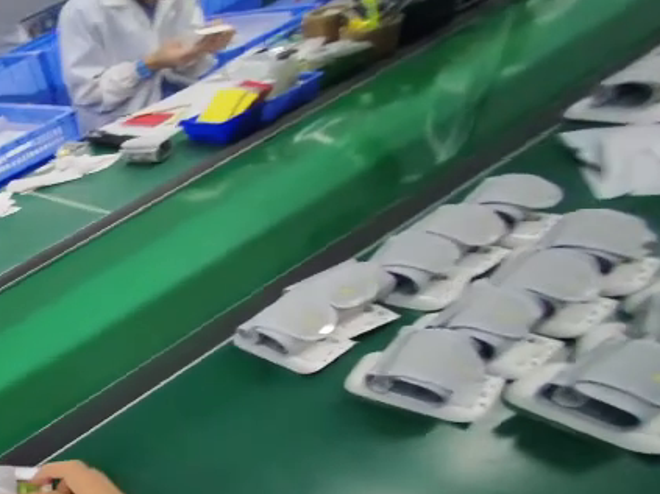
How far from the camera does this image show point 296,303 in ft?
1.855

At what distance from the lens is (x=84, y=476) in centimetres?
33.9

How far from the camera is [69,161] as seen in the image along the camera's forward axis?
106.2 centimetres

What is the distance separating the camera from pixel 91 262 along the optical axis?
74.5 centimetres

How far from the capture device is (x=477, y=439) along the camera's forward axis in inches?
21.65

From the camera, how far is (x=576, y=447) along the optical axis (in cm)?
54.0
